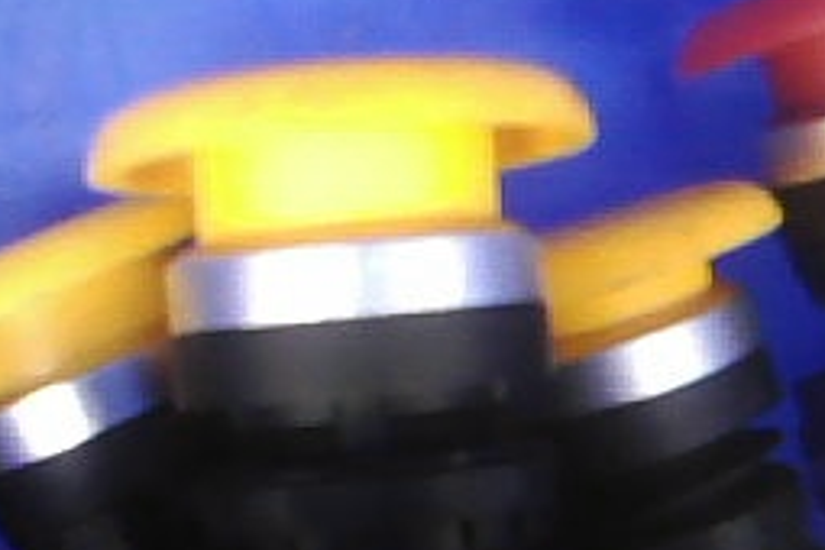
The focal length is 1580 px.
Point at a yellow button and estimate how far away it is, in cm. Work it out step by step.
Position in the image: (373, 143)
Edge pixels: (91, 170), (594, 128)
Size in pixels = √((594 - 91)² + (170 - 128)²) = 505 px
Real size ≈ 3.7 cm
Depth = focal length × real size / size in pixels = 1580 × 3.7 / 505 = 11.6 cm
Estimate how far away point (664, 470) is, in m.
0.142
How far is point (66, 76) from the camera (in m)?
0.162
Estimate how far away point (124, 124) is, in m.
0.115
